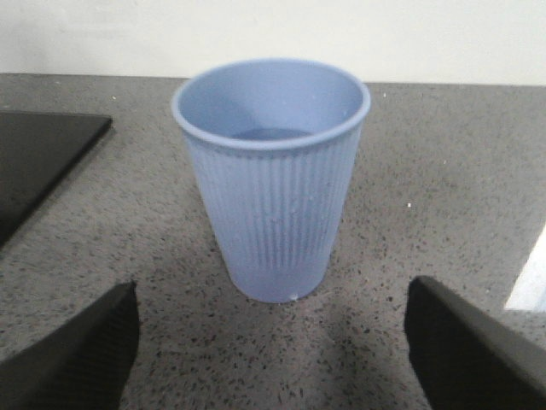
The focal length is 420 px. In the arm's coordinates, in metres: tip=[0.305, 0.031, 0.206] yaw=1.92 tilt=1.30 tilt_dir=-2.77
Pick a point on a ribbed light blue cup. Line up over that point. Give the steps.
Ribbed light blue cup: at (271, 125)
Going straight down, the gripper lands: below the picture
Gap right in the picture ≈ -0.001 m
Gap up in the picture ≈ 0.115 m
Picture right, in the arm's axes = (cos(yaw), sin(yaw)) = (cos(1.92), sin(1.92)) = (-0.342, 0.940)
Picture up, in the arm's axes = (-sin(yaw), cos(yaw)) = (-0.940, -0.342)
Move = gap right × picture right + gap up × picture up = -0.001 × (-0.342, 0.940) + 0.115 × (-0.940, -0.342) = (-0.108, -0.040) m
Target = tip + move = (0.305, 0.031) + (-0.108, -0.040) = (0.197, -0.009) m
Length of the move = √((-0.108)² + (-0.040)²) = 0.115 m
Lined up before the move (within 0.02 m)? 0.115 ≥ 0.02, so no
